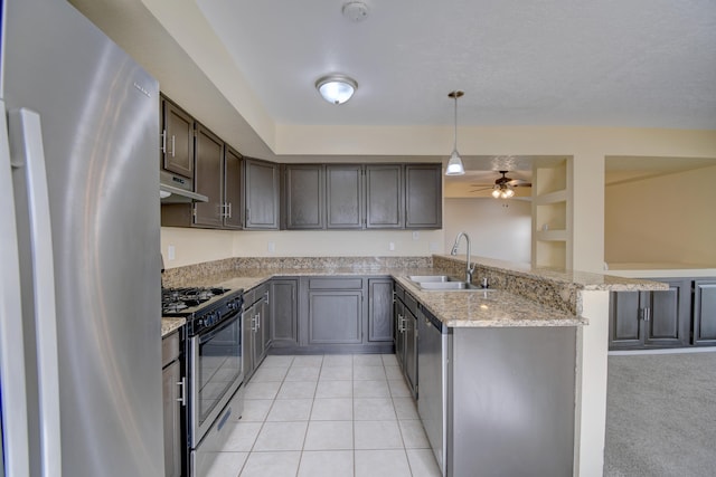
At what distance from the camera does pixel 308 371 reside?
113 inches

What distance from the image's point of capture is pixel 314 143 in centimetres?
324

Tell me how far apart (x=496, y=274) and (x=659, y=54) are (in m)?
1.83

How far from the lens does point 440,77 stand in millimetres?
2271

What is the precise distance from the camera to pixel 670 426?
2.05 m

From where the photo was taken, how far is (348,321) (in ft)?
10.8

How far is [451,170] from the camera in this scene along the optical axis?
253cm

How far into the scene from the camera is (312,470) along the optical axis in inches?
65.3

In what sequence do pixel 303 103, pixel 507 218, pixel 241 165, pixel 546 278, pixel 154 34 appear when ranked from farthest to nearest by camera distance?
1. pixel 507 218
2. pixel 241 165
3. pixel 303 103
4. pixel 546 278
5. pixel 154 34

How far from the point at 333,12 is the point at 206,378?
2148 mm

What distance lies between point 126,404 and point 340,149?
2853 millimetres

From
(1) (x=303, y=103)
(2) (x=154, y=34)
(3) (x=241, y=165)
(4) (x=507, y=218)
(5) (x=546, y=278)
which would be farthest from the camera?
(4) (x=507, y=218)

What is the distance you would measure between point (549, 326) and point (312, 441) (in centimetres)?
157

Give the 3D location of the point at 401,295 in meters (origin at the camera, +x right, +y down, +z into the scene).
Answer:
(0.40, 0.53, 2.76)

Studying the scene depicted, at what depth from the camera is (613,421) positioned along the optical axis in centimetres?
210

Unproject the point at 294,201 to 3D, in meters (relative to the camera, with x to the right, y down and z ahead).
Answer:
(-0.77, -0.45, 3.61)

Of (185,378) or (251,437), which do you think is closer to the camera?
(185,378)

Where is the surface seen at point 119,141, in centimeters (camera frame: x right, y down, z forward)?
(-65, -27, 81)

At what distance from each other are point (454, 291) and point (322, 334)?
1723 millimetres

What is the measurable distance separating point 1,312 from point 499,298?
2024 mm

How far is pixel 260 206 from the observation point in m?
3.42

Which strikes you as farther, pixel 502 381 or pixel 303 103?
pixel 303 103

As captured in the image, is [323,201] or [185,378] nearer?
[185,378]
